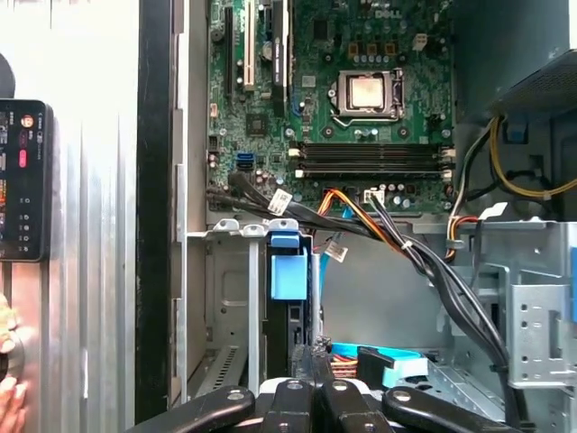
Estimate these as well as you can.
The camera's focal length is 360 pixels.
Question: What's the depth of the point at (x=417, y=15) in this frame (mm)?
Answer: 357 millimetres

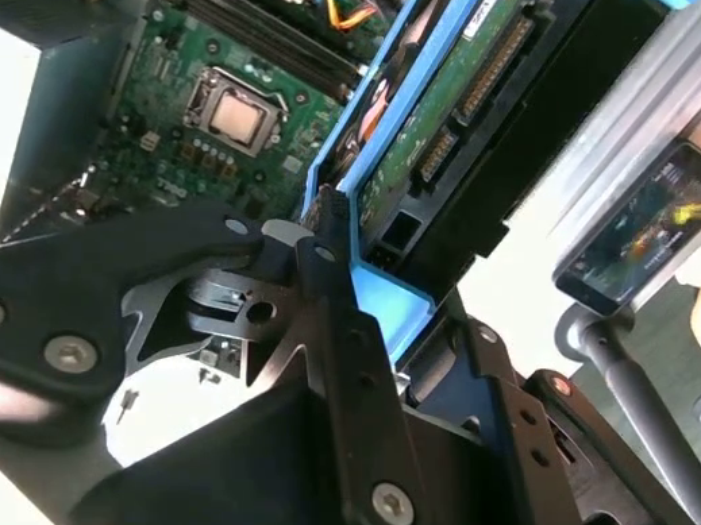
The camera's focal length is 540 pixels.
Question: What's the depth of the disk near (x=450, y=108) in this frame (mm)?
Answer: 120 millimetres

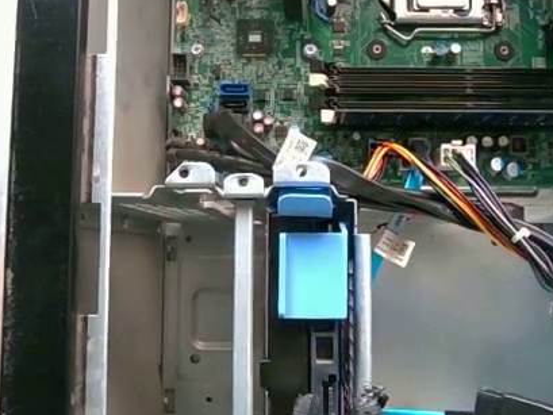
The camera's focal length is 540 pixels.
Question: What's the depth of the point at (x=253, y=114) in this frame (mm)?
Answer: 306 millimetres

